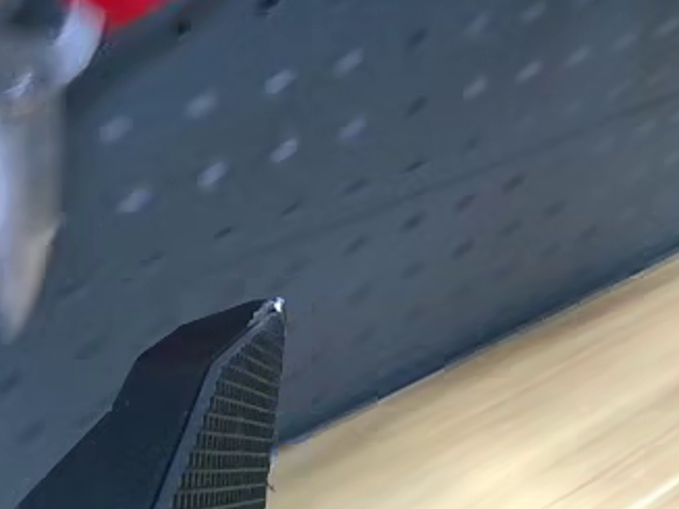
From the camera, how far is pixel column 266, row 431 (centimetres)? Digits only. 10.0
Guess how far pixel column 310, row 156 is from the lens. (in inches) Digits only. 10.4
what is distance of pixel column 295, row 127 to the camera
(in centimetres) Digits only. 25.5
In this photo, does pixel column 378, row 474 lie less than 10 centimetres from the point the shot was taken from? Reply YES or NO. NO.
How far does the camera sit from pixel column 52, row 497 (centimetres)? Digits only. 7.0
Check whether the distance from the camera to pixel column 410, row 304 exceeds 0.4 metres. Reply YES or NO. NO.
